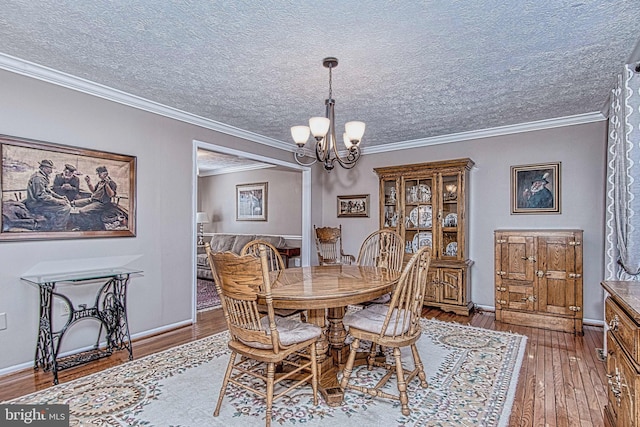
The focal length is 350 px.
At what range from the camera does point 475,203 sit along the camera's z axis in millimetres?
4688

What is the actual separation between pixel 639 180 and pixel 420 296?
1.64 metres

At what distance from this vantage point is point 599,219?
3895 millimetres

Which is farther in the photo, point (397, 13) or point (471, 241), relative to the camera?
point (471, 241)

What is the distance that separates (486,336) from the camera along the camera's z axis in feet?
11.5

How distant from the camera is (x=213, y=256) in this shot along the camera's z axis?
2029mm

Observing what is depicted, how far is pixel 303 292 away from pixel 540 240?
308cm

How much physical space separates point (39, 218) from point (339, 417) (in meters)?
2.75

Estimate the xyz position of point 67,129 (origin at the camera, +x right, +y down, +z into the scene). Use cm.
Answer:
(-214, -71, 297)

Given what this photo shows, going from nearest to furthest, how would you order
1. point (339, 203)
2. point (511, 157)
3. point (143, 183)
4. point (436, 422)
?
point (436, 422)
point (143, 183)
point (511, 157)
point (339, 203)

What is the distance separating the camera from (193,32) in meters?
2.21

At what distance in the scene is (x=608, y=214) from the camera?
120 inches

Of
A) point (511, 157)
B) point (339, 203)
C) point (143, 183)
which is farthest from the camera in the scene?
point (339, 203)

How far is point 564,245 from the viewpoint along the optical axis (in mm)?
3777

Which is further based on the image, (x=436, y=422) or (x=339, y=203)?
(x=339, y=203)

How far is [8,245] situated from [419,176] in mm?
4281

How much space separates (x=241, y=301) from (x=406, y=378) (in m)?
1.23

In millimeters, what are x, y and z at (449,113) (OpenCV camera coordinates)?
(1424, -1100, 3846)

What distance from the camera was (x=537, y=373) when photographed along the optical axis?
271 cm

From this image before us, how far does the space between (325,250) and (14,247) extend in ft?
11.3

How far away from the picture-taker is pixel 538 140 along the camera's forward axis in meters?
4.23

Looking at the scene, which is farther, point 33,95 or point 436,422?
point 33,95

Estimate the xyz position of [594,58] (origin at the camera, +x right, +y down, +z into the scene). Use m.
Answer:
(1.99, -1.12, 2.53)
